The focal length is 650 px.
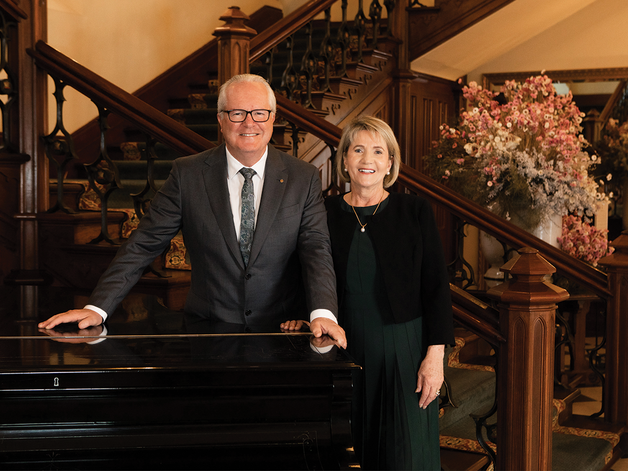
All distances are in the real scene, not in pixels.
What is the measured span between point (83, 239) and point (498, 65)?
534 centimetres

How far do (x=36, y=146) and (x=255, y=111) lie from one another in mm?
1717

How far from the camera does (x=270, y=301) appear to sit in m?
1.97

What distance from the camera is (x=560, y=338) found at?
13.9 ft

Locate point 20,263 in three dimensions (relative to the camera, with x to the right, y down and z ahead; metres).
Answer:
(-1.42, 0.14, 3.17)

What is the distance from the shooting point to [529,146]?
4.26 meters

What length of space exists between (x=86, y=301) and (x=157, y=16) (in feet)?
14.8

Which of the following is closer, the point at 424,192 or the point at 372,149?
the point at 372,149

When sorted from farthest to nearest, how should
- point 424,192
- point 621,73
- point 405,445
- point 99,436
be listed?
1. point 621,73
2. point 424,192
3. point 405,445
4. point 99,436

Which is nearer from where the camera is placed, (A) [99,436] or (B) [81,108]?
(A) [99,436]

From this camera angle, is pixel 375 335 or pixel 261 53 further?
pixel 261 53

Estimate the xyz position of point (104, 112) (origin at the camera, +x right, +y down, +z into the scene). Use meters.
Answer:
(-0.99, -0.58, 3.09)

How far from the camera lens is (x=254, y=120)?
194 centimetres

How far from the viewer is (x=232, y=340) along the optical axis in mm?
1599

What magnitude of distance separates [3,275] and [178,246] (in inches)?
32.7

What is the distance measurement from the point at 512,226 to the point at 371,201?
3.68 feet

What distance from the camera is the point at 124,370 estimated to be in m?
1.34

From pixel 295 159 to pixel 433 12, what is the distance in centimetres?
443

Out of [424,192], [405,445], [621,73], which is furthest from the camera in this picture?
[621,73]

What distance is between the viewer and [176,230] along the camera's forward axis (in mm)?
2020

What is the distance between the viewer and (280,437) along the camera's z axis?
136cm

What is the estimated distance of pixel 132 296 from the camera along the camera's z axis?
95.5 inches

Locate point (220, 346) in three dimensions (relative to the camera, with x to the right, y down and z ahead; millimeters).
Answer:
(-219, 261, 1535)
